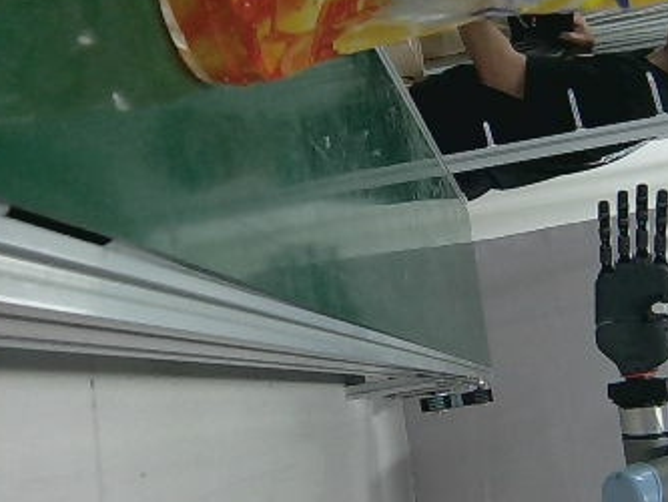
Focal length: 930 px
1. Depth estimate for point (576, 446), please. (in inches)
Approx. 64.6 inches
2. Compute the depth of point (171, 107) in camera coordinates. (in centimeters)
Approx. 30.0 centimeters
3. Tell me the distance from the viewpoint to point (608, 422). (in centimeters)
Approx. 163.3 centimeters
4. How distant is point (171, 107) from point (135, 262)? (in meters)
Approx. 0.064 meters
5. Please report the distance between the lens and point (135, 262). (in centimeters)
Approx. 25.9 centimeters
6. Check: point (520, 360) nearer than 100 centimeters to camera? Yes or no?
No
